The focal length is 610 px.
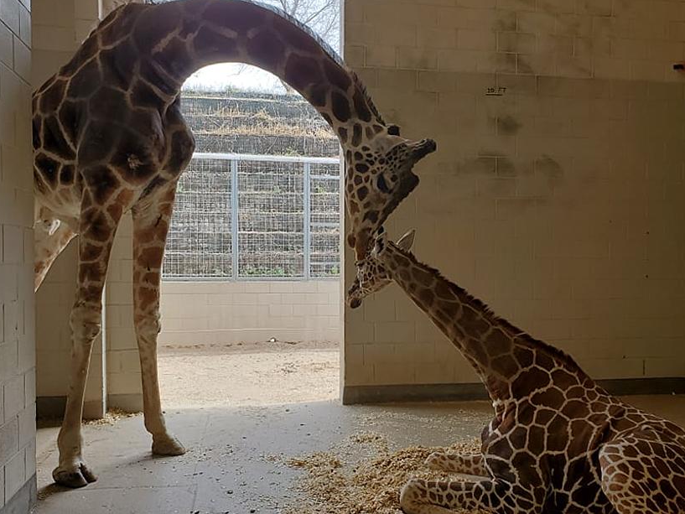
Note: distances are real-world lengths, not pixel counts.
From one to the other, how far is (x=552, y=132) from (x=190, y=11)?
3.09 m

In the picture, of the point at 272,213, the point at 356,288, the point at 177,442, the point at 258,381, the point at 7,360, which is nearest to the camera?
the point at 7,360

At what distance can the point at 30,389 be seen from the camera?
2.61 metres

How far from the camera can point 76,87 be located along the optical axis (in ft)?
10.3

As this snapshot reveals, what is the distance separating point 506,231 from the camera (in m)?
4.88

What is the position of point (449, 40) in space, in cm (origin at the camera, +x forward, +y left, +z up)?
(483, -85, 170)

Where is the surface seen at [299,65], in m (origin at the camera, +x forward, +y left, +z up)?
(3.06, 0.21, 0.94)

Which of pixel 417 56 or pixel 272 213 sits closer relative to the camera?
pixel 417 56

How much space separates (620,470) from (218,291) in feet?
21.9

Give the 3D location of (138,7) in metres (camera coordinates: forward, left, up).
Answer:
(3.24, 1.05, 1.29)

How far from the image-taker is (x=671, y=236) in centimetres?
505

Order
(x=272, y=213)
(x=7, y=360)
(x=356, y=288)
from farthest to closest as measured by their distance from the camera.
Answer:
(x=272, y=213), (x=356, y=288), (x=7, y=360)

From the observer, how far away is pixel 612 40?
16.5 ft

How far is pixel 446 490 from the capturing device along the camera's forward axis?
242 cm

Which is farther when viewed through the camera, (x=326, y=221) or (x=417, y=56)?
(x=326, y=221)

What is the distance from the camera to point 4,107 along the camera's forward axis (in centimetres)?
241

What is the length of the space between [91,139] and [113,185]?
0.79 feet

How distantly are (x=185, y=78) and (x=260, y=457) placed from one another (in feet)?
6.76

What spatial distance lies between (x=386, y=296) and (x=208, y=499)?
2339 mm

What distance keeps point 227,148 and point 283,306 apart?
250cm

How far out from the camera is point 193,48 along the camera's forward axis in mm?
3101

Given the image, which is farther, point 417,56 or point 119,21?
point 417,56

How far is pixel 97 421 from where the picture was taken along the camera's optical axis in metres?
4.14
